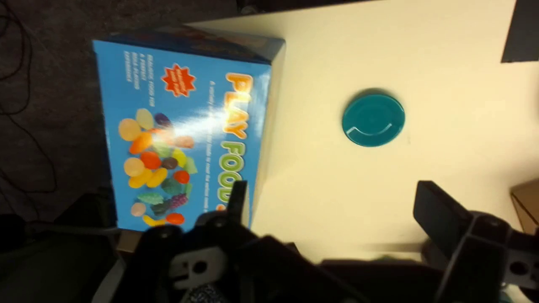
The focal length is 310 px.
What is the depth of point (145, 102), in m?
0.378
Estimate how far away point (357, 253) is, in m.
0.679
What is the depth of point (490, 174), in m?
0.539
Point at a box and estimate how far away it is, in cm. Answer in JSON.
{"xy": [190, 83], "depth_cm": 36.2}
